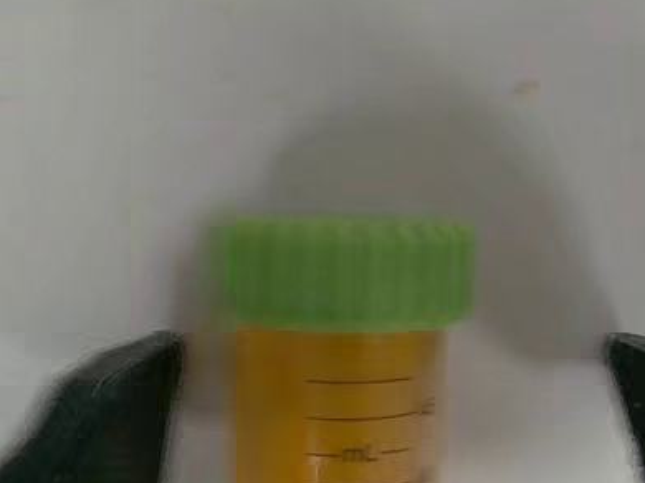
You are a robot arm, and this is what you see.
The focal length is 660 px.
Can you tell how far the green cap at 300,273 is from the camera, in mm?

82

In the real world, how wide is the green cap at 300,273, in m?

0.014

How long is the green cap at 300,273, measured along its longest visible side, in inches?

1.3

